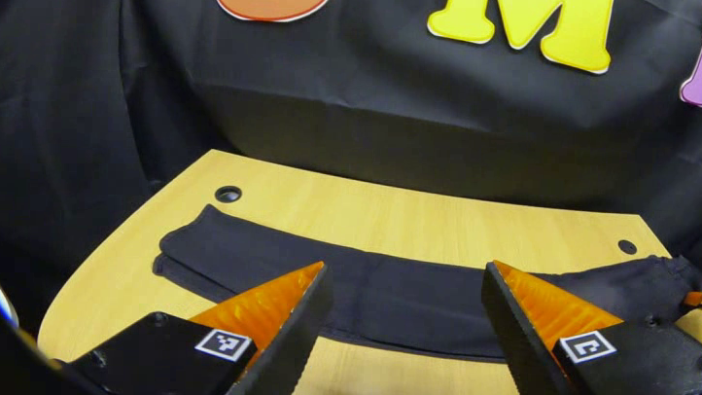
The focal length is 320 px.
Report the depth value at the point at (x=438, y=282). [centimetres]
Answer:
I'd estimate 46 centimetres.
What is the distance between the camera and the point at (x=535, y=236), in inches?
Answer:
The point at (x=535, y=236) sits about 22 inches away.
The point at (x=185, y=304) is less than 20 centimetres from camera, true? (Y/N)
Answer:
N.
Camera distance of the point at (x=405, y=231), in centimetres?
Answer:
Looks like 57 centimetres.
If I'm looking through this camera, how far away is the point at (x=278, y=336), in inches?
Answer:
4 inches, roughly.
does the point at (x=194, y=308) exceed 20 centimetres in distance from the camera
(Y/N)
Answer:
Y.
